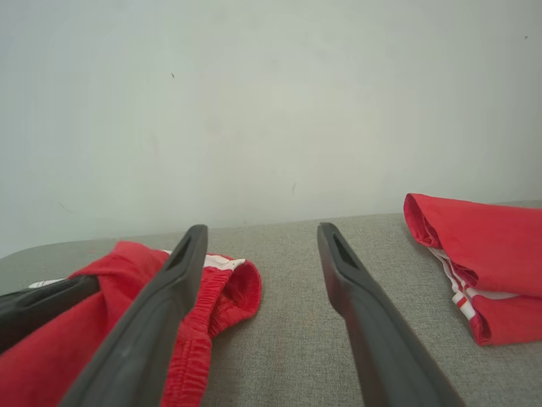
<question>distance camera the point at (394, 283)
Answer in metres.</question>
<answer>The point at (394, 283) sits about 0.255 metres away.</answer>
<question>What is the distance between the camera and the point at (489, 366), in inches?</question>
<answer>I'd say 6.9 inches.</answer>
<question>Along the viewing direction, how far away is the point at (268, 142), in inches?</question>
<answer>I'd estimate 20.3 inches.</answer>
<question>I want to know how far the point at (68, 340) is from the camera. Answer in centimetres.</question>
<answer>It's 11.1 centimetres away.</answer>
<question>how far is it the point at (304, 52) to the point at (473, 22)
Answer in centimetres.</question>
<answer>About 24.8 centimetres.</answer>
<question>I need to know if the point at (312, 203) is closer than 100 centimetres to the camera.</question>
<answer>yes</answer>
